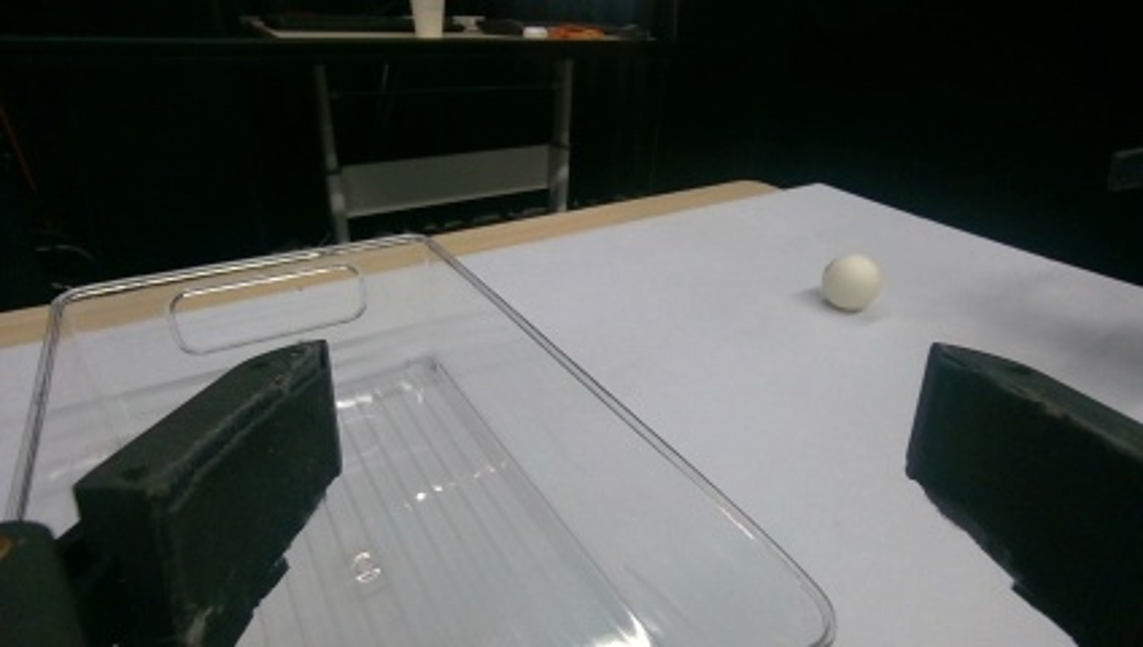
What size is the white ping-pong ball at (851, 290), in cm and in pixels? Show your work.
Physical size ≈ 4.1 cm
Edge pixels: (851, 254), (851, 311)
Apparent size = 311 − 254 = 57 px
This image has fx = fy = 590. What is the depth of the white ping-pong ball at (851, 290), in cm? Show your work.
Distance = focal length × physical size ÷ apparent size = 590 × 4.1 ÷ 57 = 42.4 cm
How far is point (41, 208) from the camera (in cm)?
129.3
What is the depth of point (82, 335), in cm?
22.9
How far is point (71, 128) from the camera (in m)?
1.218
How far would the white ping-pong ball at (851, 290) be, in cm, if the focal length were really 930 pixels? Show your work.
Distance = focal length × physical size ÷ apparent size = 930 × 4.1 ÷ 57 = 66.9 cm
